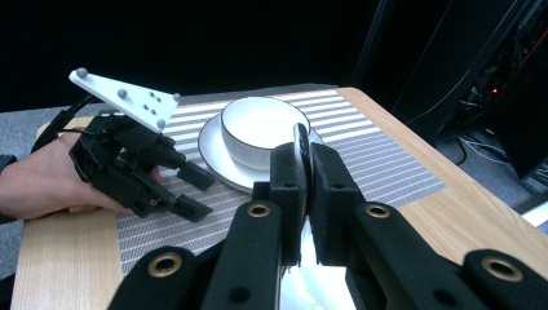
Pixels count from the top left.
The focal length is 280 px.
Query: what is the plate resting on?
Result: the plate is on a placemat on the table.
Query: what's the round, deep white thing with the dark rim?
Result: a bowl
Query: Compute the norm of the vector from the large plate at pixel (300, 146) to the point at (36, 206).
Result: 280 mm.
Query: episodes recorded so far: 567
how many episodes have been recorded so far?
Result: 567 episodes
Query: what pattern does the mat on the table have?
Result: stripes
